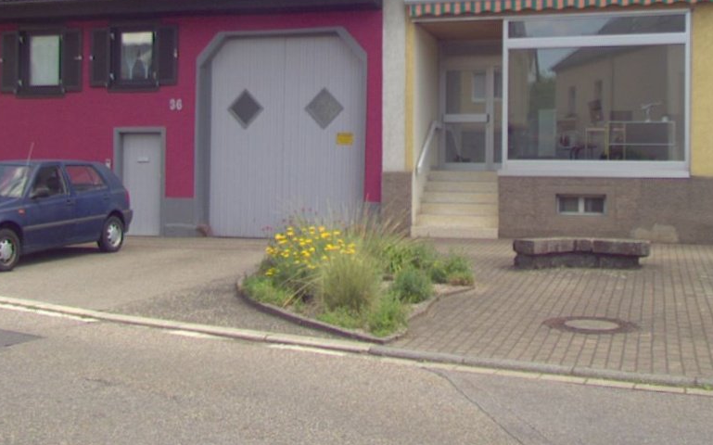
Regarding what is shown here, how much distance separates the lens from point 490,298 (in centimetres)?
944

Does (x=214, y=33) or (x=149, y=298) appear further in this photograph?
(x=214, y=33)

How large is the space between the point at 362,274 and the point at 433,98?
9401mm

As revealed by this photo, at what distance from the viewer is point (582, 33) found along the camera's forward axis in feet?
58.8

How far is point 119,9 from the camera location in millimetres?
16695

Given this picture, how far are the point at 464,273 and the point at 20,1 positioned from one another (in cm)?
1103

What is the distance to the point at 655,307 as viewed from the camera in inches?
348

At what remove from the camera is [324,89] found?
16.5 meters

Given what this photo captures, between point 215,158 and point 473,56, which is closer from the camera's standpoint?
point 215,158

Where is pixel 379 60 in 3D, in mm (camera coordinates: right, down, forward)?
(392, -2731, 15923)

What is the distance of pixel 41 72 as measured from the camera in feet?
59.2

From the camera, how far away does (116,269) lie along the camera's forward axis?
490 inches

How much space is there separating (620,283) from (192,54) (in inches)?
377

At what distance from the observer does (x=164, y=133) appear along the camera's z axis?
17.1m

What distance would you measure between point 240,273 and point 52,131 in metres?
7.86

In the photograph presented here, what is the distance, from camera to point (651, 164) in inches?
576

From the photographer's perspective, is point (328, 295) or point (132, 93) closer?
point (328, 295)

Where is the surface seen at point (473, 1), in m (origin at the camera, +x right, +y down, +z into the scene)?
(1.93, -3.57, 15.19)

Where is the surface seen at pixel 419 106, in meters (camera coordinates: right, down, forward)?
(1.10, -1.99, 16.17)

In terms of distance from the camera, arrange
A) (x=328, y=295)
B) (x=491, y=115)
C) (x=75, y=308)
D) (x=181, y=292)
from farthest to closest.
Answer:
(x=491, y=115), (x=181, y=292), (x=75, y=308), (x=328, y=295)

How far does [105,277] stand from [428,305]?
14.6 ft

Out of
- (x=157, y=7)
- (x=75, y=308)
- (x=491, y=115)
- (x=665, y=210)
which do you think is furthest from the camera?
(x=491, y=115)

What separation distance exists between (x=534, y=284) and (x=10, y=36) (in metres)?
12.4
